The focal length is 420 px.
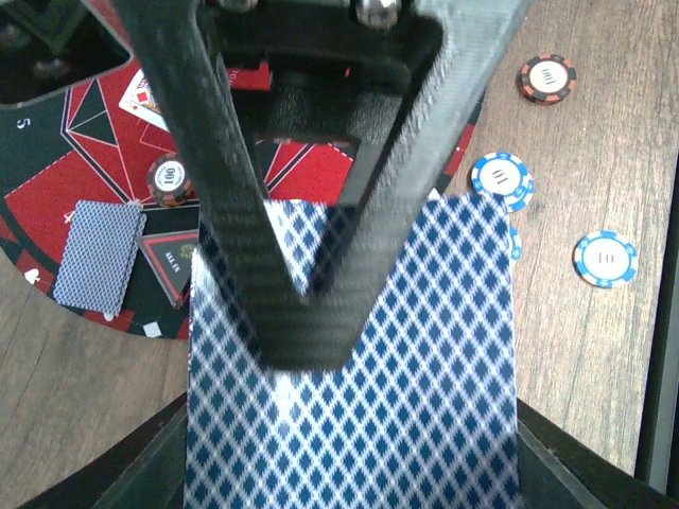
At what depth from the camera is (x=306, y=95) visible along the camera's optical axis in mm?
130

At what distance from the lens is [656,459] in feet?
0.844

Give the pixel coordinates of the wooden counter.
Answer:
(594, 371)

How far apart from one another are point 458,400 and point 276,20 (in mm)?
73

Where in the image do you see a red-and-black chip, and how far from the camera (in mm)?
(546, 77), 313 mm

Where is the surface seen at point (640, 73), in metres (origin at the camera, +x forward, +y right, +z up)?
(0.310, 0.224, 0.139)

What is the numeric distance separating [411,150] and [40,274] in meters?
0.390

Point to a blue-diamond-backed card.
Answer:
(414,414)

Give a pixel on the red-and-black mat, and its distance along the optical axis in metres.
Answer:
(53, 148), 0.375 metres

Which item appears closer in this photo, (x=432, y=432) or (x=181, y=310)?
(x=432, y=432)

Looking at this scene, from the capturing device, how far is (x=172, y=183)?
32.8 cm

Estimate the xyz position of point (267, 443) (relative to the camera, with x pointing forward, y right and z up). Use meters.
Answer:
(0.073, -0.013, -0.033)

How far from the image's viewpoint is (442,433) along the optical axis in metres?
0.071

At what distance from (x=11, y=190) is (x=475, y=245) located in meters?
0.445

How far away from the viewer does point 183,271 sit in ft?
1.066

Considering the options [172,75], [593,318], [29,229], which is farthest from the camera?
[29,229]

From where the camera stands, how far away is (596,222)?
29.3 centimetres

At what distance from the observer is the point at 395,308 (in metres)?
0.077

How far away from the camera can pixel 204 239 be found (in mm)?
77
